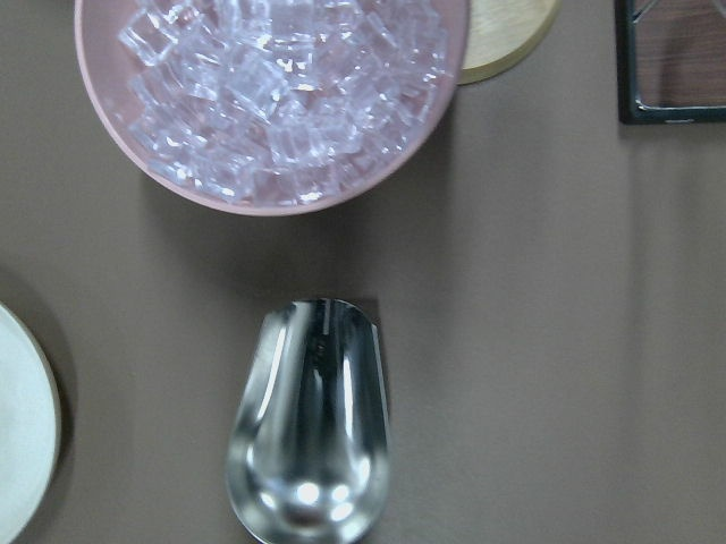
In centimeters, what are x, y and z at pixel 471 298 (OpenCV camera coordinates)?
(7.0, 1.9, 34.5)

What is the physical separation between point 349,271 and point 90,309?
18.1 centimetres

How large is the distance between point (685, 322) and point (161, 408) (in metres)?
0.350

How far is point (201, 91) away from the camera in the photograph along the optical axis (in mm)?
287

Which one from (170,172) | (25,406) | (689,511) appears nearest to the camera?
(170,172)

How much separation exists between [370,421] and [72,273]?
0.747 ft

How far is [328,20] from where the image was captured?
294 mm

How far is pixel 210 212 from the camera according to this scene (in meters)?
0.357

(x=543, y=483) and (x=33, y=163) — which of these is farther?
(x=33, y=163)

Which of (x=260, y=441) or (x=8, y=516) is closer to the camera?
(x=260, y=441)

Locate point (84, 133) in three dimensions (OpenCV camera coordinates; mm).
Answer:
(-194, -95, 363)

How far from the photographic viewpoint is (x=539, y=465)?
34.1 centimetres

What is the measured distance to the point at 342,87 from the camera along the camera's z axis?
0.285m

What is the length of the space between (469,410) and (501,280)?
0.290ft

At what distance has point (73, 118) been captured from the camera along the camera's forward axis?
36.3 centimetres

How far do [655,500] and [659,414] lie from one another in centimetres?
5.6

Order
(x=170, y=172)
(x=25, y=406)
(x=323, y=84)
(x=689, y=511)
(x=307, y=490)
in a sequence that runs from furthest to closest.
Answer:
(x=25, y=406)
(x=689, y=511)
(x=307, y=490)
(x=323, y=84)
(x=170, y=172)

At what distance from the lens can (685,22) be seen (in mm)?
337

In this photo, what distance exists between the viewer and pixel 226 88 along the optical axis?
0.286 metres

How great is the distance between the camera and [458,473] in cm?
34.4

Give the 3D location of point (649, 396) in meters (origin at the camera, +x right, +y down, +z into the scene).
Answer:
(0.183, 0.081, 0.337)

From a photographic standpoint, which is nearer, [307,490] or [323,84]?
[323,84]

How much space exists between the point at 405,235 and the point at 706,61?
22.3cm
